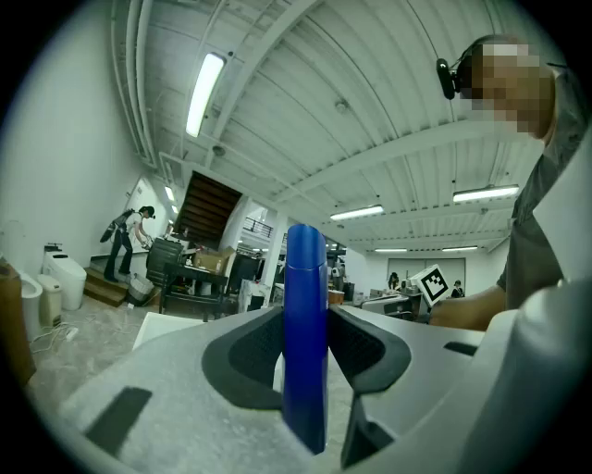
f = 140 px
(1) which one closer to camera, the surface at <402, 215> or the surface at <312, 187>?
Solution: the surface at <312, 187>
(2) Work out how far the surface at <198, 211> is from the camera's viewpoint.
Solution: 3.24 m
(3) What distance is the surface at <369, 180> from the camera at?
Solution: 2.15 m
